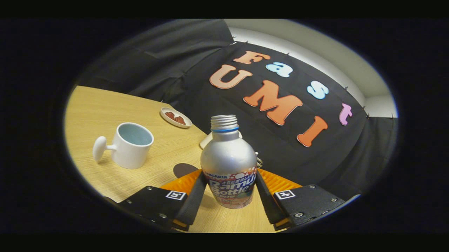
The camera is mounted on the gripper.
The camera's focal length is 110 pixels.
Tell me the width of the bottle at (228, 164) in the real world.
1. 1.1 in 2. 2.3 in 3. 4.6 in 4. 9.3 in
2.
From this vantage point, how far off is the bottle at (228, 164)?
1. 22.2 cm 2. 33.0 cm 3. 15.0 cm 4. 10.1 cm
4.
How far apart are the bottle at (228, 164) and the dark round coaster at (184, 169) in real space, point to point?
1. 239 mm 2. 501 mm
1.
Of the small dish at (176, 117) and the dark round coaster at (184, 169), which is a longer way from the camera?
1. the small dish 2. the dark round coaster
1.
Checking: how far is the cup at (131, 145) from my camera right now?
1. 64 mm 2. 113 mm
2.
